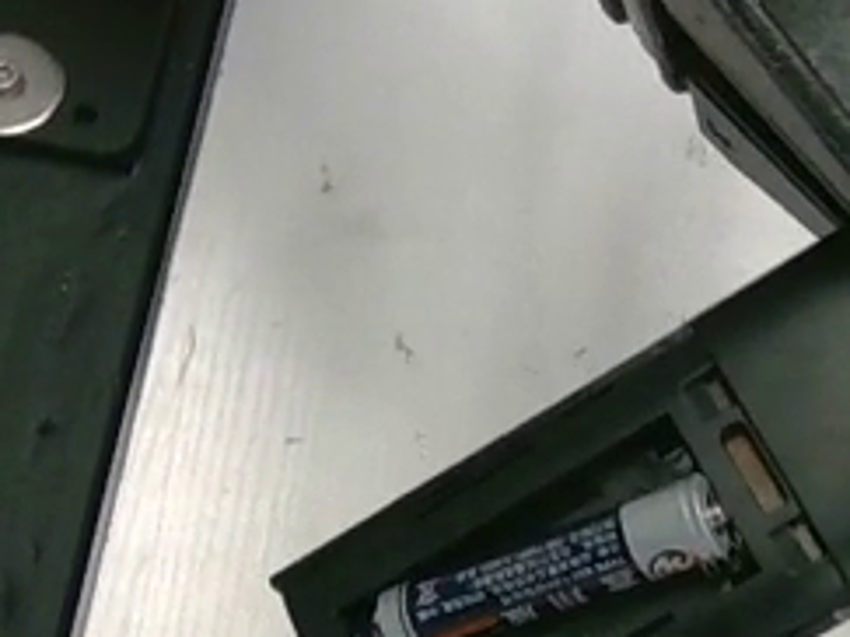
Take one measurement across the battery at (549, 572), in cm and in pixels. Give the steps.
Actual size ≈ 4.4 cm
Opposite edges: (374, 631), (723, 515)
Size in pixels = sqrt((723 - 374)^2 + (631 - 515)^2) = 368 px
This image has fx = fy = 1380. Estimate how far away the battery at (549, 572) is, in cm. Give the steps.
Distance from the camera = focal length * actual size / size in pixels = 1380 * 4.4 / 368 = 16.5 cm
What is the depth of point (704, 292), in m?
0.392
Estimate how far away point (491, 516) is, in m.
0.164
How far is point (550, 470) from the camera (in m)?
0.163
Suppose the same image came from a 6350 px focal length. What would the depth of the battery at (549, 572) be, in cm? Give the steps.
Distance from the camera = focal length * actual size / size in pixels = 6350 * 4.4 / 368 = 75.9 cm
